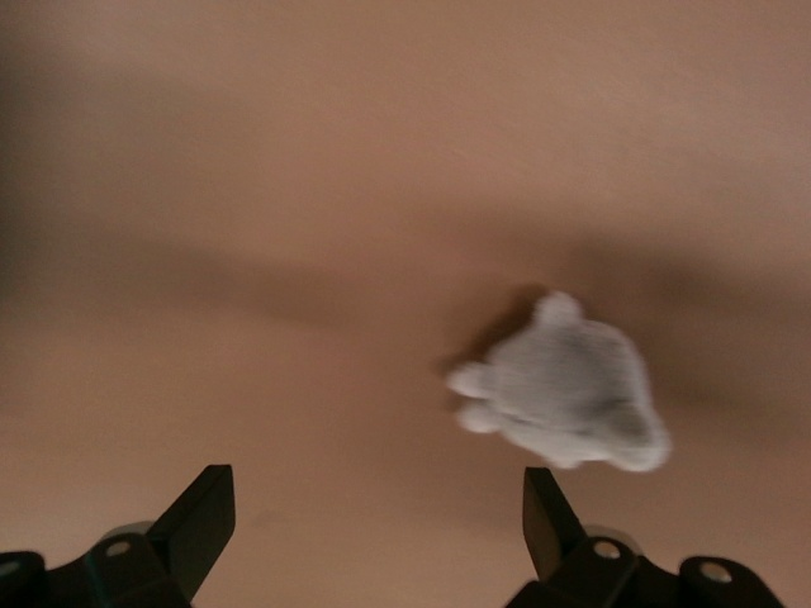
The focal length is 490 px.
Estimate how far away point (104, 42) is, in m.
0.248
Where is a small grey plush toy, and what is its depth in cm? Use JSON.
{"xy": [561, 386], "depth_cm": 28.7}
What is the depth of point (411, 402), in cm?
33.5
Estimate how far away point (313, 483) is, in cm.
35.4
